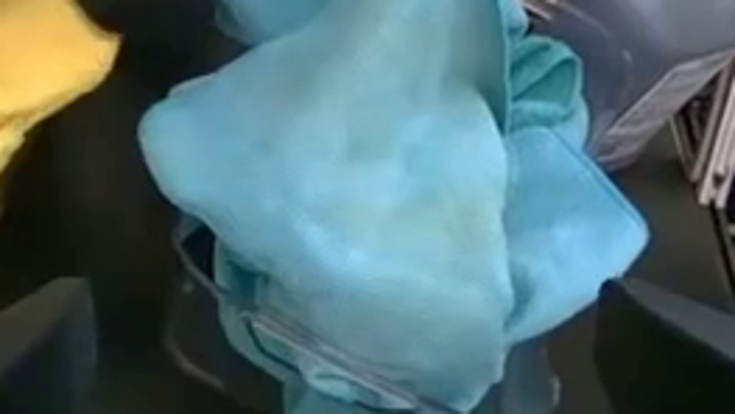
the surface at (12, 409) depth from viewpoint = 3.0 inches
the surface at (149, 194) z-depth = 19.0 inches
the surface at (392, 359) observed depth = 13.7 inches
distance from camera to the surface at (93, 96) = 19.8 inches
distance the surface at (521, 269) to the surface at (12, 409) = 12.8 inches
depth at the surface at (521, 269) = 15.3 inches
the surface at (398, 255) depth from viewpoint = 13.6 inches
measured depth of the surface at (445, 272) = 13.7 inches
